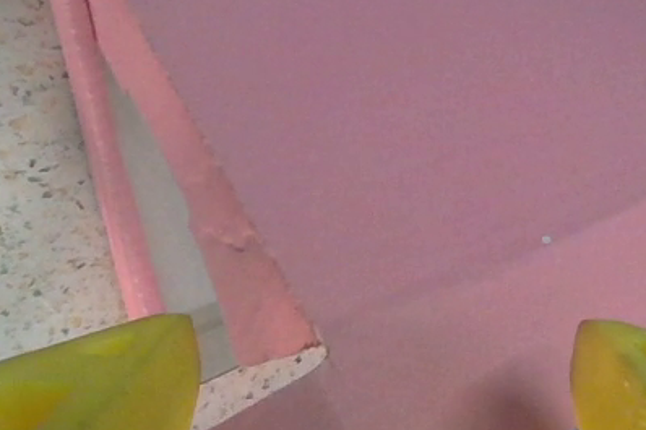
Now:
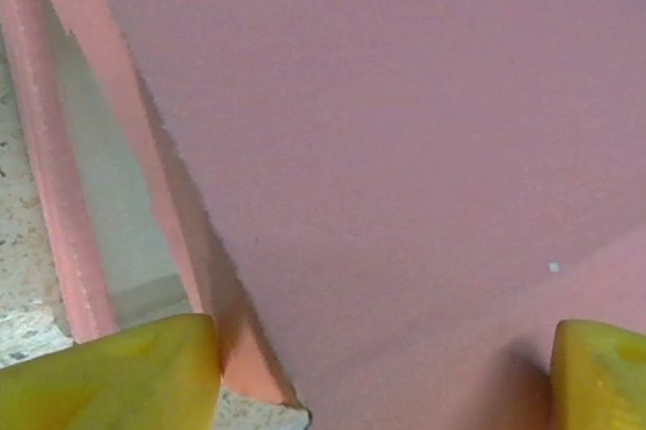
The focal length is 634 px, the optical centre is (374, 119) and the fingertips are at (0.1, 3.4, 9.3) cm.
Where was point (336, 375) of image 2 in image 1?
[352, 319]
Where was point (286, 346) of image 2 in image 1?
[307, 297]
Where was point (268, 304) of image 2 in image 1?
[292, 267]
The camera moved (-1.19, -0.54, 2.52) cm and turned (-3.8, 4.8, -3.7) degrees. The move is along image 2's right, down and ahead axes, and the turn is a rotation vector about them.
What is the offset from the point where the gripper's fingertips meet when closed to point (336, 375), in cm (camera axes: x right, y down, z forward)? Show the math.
In image 1: (352, 319)
Lens distortion: small
Corrected for the turn = (352, 319) rotated by (3.8, -4.8, 3.7) degrees = (288, 271)
Parallax in y = 271 - 375 = -104 px
Pixels from centre = 271 - 119 = 152 px
Depth = (focal length · move down - pixels from centre · move ahead) / parallax = (634 · (-0.54) - 152 · 2.52) / (-104) = (-342.36 - 383.04) / (-104) = -725.4 / (-104) = 7.0 cm
Right of the camera = (x - centre x) · depth / focal length = (336 - 374) · 7.0 / 634 = -0.4 cm
Down from the camera = (y - centre y) · depth / focal length = (375 - 119) · 7.0 / 634 = 2.8 cm
Offset = (right, down, depth) - fingertips = (-0.4, 2.8, 7.0) - (0.1, 3.4, 9.3) = (-0.5, -0.6, -2.3) cm
Would closing now pinch that exact spot? maybe
